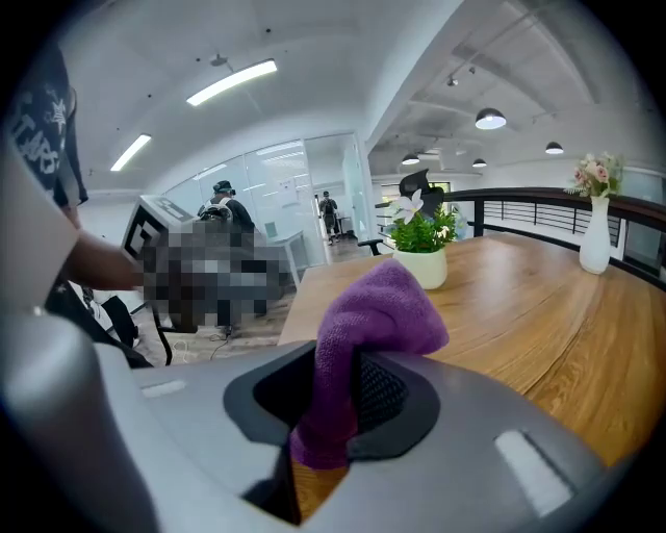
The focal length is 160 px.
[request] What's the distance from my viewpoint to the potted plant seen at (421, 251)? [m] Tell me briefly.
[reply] 0.32 m or so.
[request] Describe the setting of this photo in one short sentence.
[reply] It is an indoor office-like space with a wooden table, glass partitions and ceiling lights.
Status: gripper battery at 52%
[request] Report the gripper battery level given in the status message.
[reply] 52%
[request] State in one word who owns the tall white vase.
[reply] Unknown
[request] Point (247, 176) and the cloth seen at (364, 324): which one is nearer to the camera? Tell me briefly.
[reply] It's the cloth seen at (364, 324).
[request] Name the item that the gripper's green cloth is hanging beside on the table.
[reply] The cloth is purple, not green; it's near a potted plant.
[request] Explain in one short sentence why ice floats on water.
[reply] Ice floats because it is less dense than liquid water.
